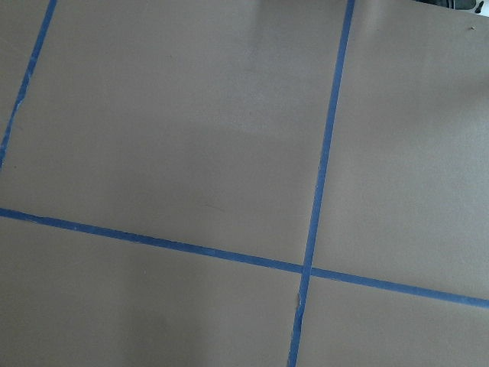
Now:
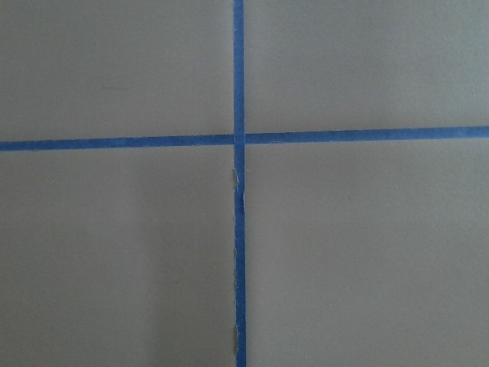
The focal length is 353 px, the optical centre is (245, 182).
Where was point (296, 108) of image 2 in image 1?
[353, 256]
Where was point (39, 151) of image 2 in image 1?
[138, 243]
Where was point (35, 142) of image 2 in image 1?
[137, 235]
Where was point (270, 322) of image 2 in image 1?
out of view
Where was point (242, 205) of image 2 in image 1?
[300, 324]
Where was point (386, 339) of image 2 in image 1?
out of view
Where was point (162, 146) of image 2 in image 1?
[244, 262]
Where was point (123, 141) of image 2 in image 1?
[213, 251]
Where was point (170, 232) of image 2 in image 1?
[237, 336]
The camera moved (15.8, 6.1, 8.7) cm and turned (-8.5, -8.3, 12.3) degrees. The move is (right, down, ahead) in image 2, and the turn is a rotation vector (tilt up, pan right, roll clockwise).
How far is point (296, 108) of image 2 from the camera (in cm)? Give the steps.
Match in image 1: (353, 256)
Lens distortion: small
Corrected for the turn = (353, 256) rotated by (8.5, 8.3, -12.3) degrees = (418, 174)
Shift in x = 418 - 296 = 122 px
Pixels from centre = 418 - 245 = 173 px
Depth = (focal length · move right - pixels from centre · move ahead) / shift = (353 · 15.8 - 173 · 8.7) / 122 = (5577.4 - 1505.1) / 122 = 4072.3 / 122 = 33.4 cm
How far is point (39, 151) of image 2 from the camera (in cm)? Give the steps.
Match in image 1: (138, 243)
Lens distortion: small
Corrected for the turn = (138, 243) rotated by (8.5, 8.3, -12.3) degrees = (202, 204)
Shift in x = 202 - 39 = 163 px
Pixels from centre = 202 - 245 = -43 px
Depth = (focal length · move right - pixels from centre · move ahead) / shift = (353 · 15.8 - (-43) · 8.7) / 163 = (5577.4 - (-374.1)) / 163 = 5951.5 / 163 = 36.5 cm
